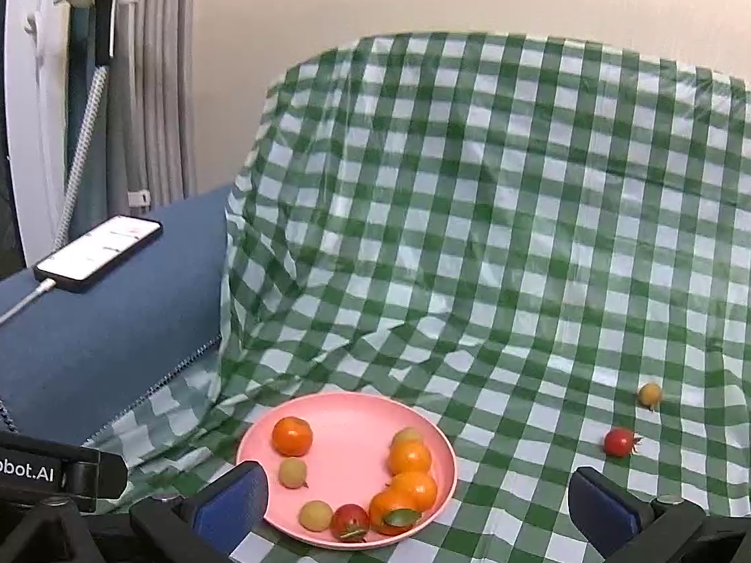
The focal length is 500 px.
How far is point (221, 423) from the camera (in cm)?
47.5
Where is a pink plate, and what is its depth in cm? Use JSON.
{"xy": [355, 428], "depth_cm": 49.9}
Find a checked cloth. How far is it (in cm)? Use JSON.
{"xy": [496, 234], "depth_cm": 69.9}
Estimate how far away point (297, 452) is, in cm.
44.8
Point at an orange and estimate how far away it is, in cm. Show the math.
Position in the image: (418, 485)
Edges: (400, 474), (435, 501)
Span in pixels = sqrt((435 - 400)^2 + (501 - 474)^2) = 44 px
Physical span ≈ 3.8 cm
Distance from the camera = focal length * physical span / span in pixels = 500 * 3.8 / 44 = 43.2 cm
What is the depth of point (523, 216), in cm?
69.0
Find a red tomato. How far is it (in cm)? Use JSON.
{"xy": [619, 442], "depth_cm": 49.0}
